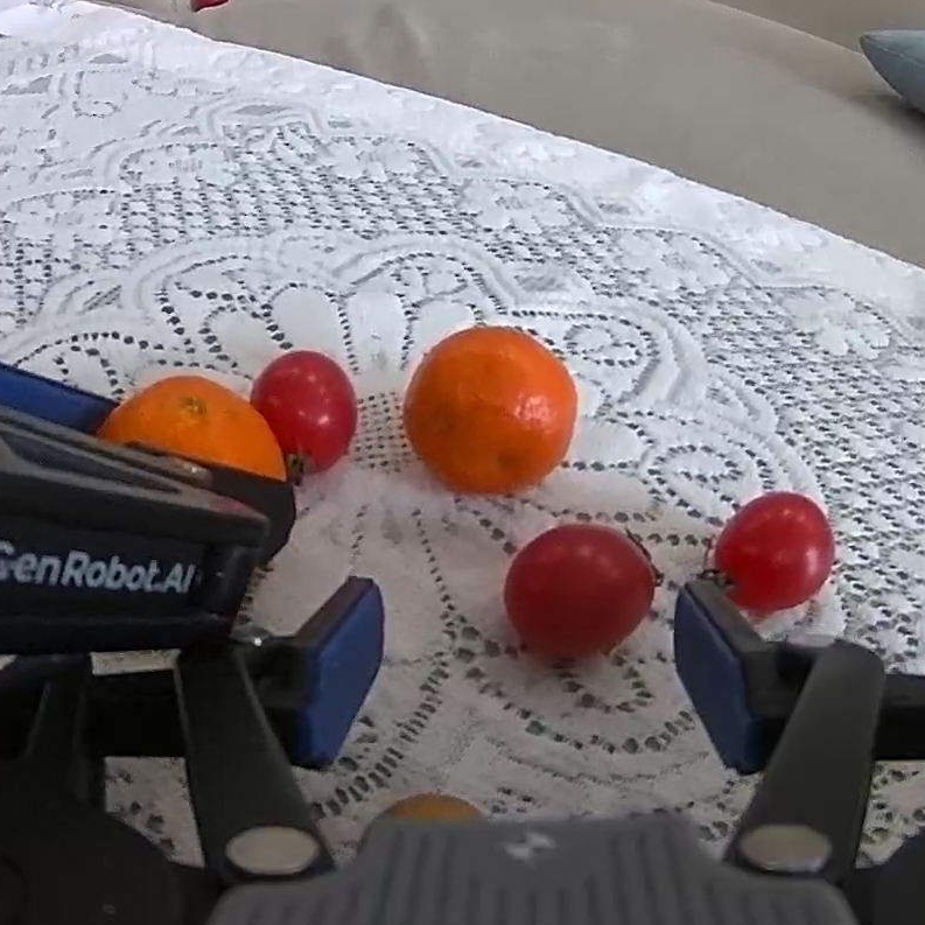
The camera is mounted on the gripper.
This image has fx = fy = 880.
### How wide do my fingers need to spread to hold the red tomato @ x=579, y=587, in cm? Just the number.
3.2

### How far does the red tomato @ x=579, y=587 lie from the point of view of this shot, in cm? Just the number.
18.4

